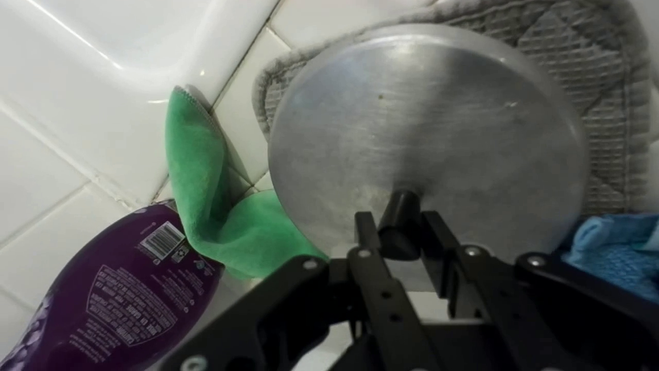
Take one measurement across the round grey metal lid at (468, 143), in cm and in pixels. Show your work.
True size: about 13.7 cm
Edges: (270, 135), (585, 148)
Size in the image = sqrt((585 - 270)^2 + (148 - 135)^2) = 315 px
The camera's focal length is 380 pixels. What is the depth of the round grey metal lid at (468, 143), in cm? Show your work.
Depth = focal length * true size / size in the image = 380 * 13.7 / 315 = 16.5 cm
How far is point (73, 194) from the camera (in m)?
0.339
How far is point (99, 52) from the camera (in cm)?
26.3
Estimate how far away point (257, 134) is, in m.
0.249
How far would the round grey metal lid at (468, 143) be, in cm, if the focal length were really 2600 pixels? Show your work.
Depth = focal length * true size / size in the image = 2600 * 13.7 / 315 = 113.1 cm
